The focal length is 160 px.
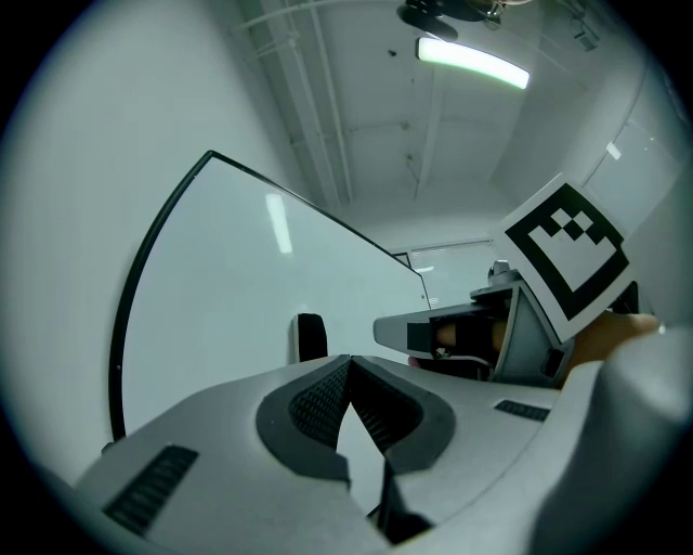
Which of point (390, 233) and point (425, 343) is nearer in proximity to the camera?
point (425, 343)

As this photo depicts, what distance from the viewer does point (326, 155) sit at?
1622 millimetres

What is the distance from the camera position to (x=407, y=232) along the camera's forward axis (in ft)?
6.998

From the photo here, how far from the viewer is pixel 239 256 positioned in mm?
263

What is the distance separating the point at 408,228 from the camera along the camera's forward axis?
2150 mm

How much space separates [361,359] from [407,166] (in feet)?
9.111

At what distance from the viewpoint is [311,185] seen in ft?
6.947

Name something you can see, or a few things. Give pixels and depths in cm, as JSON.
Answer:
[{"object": "eraser", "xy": [313, 336], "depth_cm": 28.3}]

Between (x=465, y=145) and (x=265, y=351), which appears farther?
(x=465, y=145)

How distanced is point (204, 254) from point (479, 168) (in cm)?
355.2

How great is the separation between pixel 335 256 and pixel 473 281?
2.089 m

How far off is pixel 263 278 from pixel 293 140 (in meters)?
2.086

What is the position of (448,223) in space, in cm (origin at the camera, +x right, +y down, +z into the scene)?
(146.1, -75.5, 206.8)

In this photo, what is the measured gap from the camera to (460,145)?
172.8 centimetres

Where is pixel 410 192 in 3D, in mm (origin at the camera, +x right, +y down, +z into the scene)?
(1021, -1344, 2348)

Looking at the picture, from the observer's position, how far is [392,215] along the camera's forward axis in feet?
7.427

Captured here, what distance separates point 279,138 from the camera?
1.282 metres
